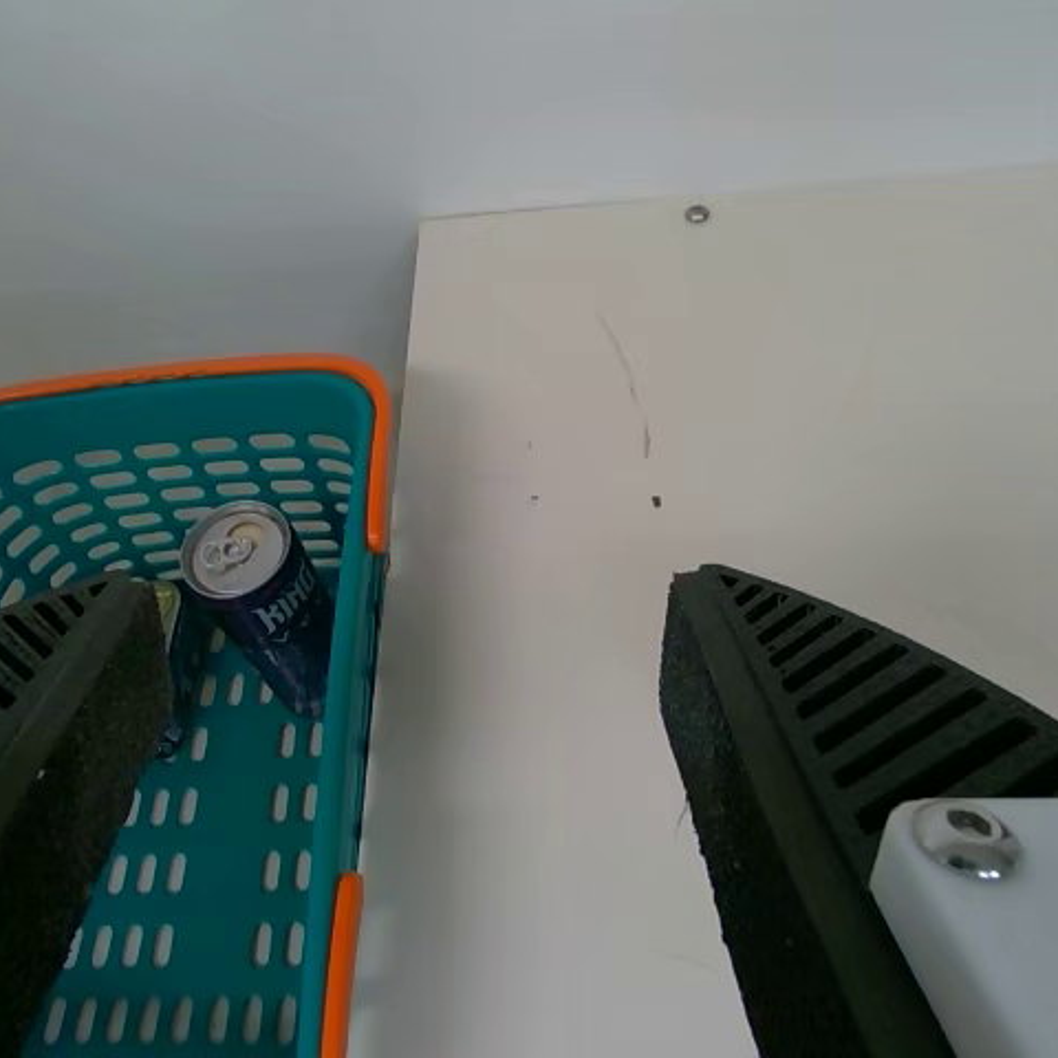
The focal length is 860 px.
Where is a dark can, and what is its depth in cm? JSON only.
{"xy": [247, 571], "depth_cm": 40.4}
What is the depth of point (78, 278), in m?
0.595
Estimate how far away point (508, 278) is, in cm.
50.5
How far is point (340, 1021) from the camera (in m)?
0.252
